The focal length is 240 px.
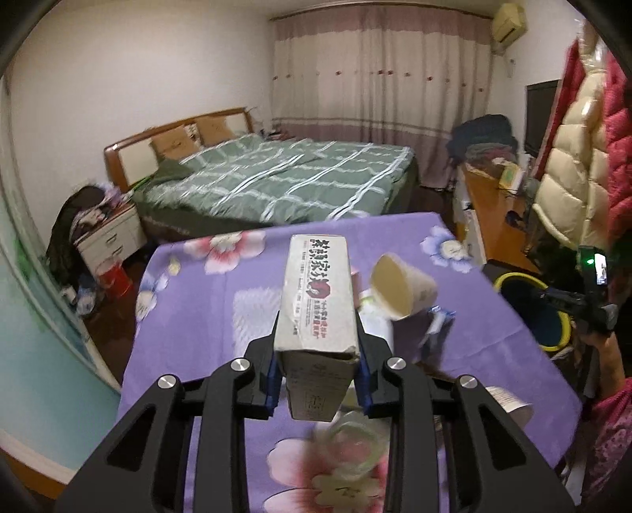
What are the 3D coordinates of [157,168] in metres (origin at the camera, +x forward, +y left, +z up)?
(1.834, 1.475, 0.869)

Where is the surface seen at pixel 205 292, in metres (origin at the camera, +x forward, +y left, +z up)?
(0.377, 0.181, -0.054)

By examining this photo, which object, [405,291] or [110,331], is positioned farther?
[110,331]

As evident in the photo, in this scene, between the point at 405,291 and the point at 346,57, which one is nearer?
the point at 405,291

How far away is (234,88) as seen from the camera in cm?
238.0

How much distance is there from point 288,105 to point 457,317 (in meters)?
3.588

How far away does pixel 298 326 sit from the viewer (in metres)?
0.085

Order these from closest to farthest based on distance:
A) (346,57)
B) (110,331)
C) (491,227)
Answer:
1. (491,227)
2. (110,331)
3. (346,57)

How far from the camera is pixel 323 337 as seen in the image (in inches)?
3.18

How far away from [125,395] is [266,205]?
931mm

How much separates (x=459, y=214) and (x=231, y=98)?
2.838 metres

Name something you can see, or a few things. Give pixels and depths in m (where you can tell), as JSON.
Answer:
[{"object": "purple floral tablecloth", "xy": [190, 316], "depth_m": 0.335}, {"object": "crumpled blue-and-white wrapper", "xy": [436, 322]}, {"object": "paper cup", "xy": [402, 290], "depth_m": 0.270}, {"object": "green bed", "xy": [277, 178], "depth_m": 1.347}]

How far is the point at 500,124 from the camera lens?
5.590ft

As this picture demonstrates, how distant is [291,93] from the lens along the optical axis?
2863mm

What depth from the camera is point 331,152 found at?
1835 mm

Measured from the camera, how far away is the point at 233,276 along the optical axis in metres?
0.407

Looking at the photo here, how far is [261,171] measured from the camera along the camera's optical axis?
1470 millimetres

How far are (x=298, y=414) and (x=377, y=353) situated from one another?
0.083 m
